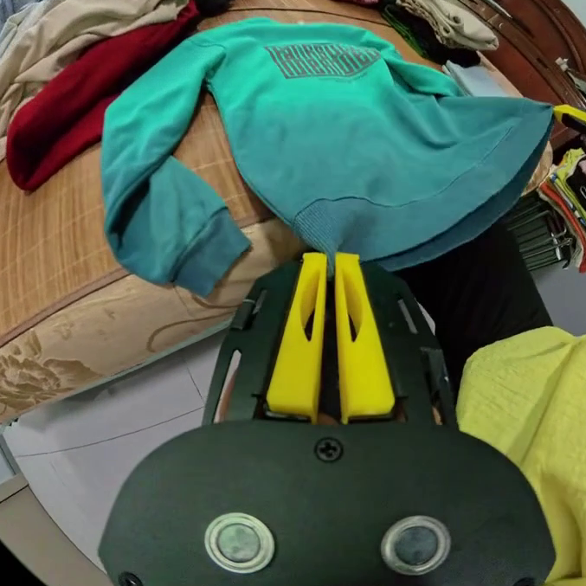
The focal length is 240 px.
<question>Tell me whether pixel (147, 308) is closer to the camera than pixel (385, 96).</question>
<answer>Yes.</answer>
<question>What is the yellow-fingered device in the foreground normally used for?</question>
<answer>It is normally used for gripping and holding objects.</answer>
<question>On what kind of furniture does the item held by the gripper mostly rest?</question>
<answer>A bed or mattress</answer>
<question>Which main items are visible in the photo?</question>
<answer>The photo shows a teal garment, a gripper with yellow fingers, a mattress with a tan mat, a dark red cloth, a yellow cloth and other assorted fabrics.</answer>
<question>What's the camera's distance to pixel (536, 261) in centimeters? No need to be exact. Don't use digits.</question>
<answer>Seventy-one centimetres.</answer>
<question>Which sits in front relative to the camera, pixel (411, 363) or the teal long-sleeve sweatshirt at pixel (343, 121)?</question>
<answer>Pixel (411, 363).</answer>
